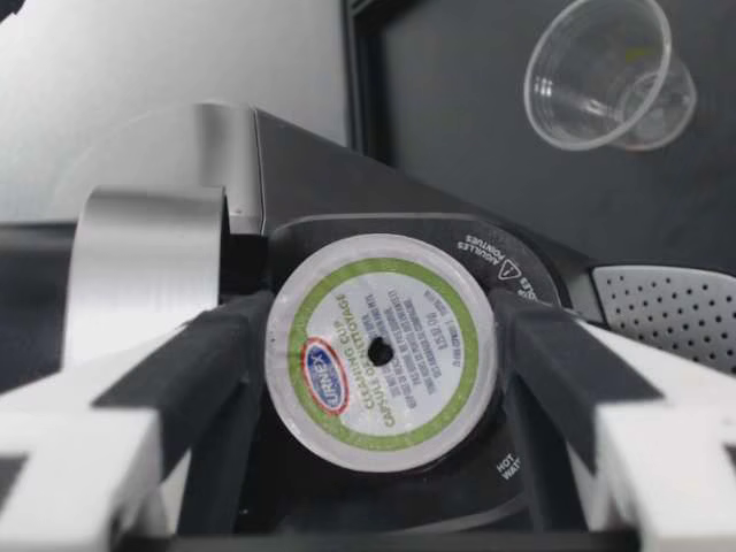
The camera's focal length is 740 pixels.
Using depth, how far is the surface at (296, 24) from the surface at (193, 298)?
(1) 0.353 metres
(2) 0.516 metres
2
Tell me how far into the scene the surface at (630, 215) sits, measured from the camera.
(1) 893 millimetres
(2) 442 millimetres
2
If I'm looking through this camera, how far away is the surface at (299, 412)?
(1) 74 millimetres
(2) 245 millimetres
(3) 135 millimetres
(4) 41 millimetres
3
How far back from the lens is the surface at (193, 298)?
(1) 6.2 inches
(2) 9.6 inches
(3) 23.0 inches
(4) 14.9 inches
1
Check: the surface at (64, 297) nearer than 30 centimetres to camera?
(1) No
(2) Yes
2
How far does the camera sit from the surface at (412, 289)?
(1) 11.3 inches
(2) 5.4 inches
2
